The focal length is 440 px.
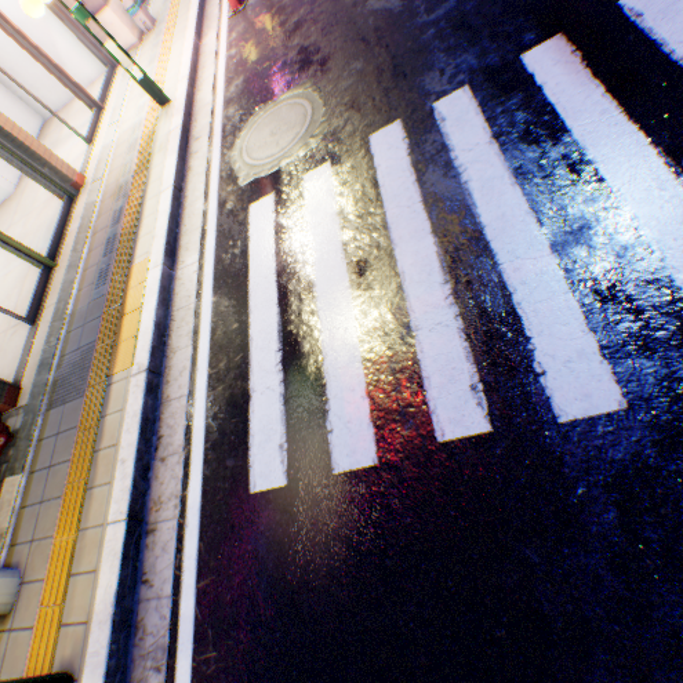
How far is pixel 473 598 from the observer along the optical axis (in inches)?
97.4

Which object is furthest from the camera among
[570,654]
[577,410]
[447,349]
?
[447,349]

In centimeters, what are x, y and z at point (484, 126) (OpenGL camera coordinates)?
(120, 184, -379)

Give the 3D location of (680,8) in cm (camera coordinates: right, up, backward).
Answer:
(249, 246, -338)

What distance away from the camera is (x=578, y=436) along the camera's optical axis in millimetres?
2560

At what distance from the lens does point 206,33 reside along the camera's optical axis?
314 inches

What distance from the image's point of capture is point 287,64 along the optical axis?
19.5 ft

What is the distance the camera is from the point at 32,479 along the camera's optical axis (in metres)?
4.39

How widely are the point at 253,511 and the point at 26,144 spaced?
6.69m

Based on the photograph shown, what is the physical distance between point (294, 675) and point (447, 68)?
5122 millimetres

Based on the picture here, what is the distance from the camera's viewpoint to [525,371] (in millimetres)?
2827

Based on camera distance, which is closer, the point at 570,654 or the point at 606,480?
the point at 570,654

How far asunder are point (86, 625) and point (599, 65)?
583 centimetres

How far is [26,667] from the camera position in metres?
3.40

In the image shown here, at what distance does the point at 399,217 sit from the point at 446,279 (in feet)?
2.68

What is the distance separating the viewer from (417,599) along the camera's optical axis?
259 centimetres

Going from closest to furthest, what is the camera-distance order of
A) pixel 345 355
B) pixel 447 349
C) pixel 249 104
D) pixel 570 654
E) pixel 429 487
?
pixel 570 654
pixel 429 487
pixel 447 349
pixel 345 355
pixel 249 104

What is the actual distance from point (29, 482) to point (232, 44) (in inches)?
285

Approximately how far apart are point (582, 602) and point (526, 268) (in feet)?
6.34

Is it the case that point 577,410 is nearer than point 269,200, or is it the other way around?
point 577,410

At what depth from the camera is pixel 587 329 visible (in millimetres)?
2768

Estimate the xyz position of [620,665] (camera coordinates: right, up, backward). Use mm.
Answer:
(1218, -1427, -2134)

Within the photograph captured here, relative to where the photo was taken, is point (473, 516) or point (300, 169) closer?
point (473, 516)
